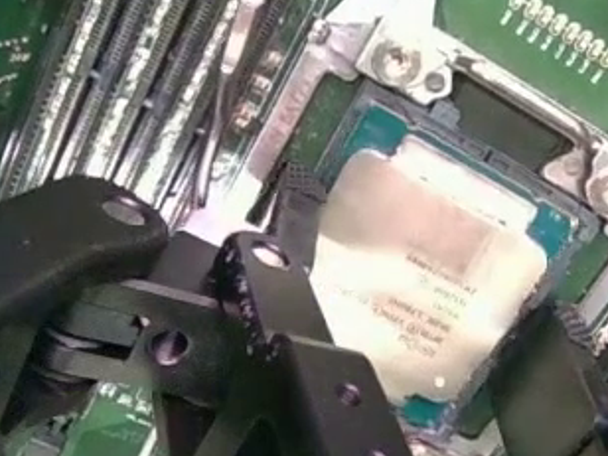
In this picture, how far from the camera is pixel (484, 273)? 146 mm, roughly.
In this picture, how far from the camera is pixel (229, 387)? 107 mm, roughly.
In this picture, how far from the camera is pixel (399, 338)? 152 mm, roughly.
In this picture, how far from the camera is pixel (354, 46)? 141 mm, roughly.
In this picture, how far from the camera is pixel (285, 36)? 143 mm, roughly.
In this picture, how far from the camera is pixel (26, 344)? 89 mm, roughly.
